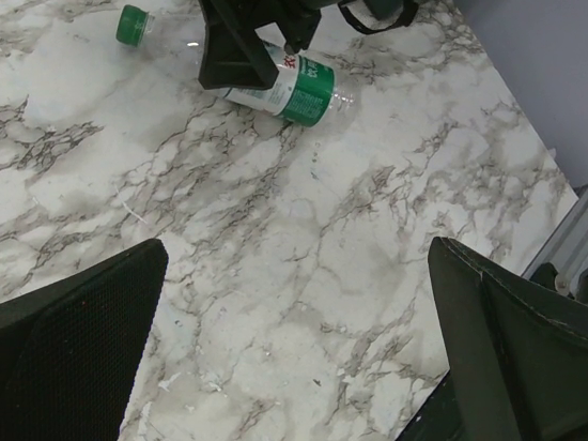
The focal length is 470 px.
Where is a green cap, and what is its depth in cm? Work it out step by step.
Position in the image: (133, 20)
Endpoints: (127, 44), (136, 7)
Size in pixels = √((136 - 127)² + (44 - 7)²) = 38 px
True size ≈ 3.0 cm
Distance from the camera = focal length × true size / size in pixels = 470 × 3.0 / 38 = 37.1 cm
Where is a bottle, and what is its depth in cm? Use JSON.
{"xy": [312, 99], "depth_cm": 43.0}
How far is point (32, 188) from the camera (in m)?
0.343
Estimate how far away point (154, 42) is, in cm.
43.0
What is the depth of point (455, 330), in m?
0.125
